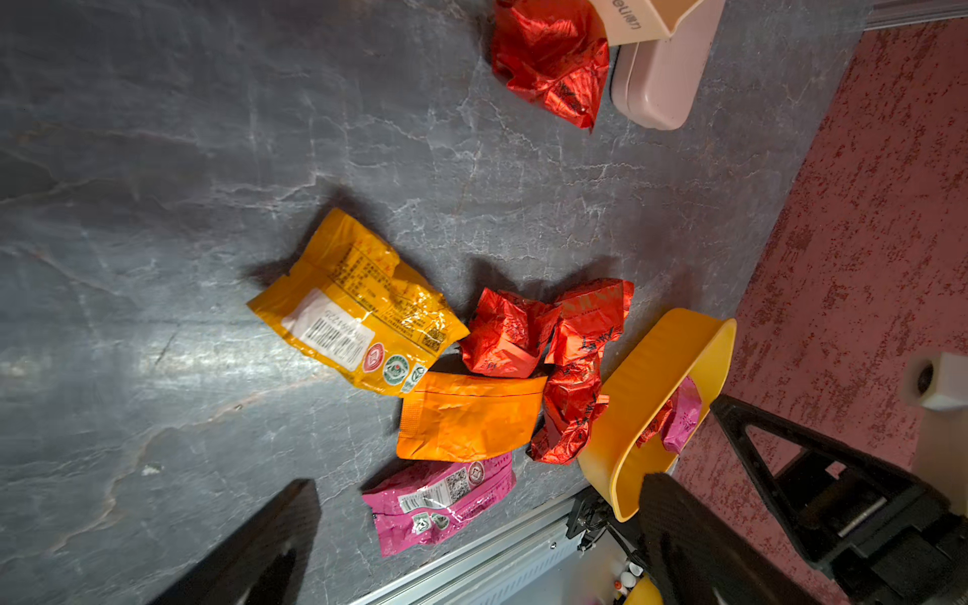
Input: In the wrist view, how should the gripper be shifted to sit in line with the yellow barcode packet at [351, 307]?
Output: Left: 5.5 cm, up: 1.9 cm.
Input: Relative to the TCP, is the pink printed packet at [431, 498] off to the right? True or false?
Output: False.
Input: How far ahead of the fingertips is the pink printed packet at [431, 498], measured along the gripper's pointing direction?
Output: 8.4 cm.
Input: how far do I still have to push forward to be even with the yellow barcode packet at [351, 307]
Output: 6.7 cm.
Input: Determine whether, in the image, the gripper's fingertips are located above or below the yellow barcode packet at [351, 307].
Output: Below.
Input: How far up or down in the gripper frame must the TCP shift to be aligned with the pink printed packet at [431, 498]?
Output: Down: 12.6 cm.
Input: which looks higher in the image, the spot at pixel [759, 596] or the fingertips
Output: The fingertips.
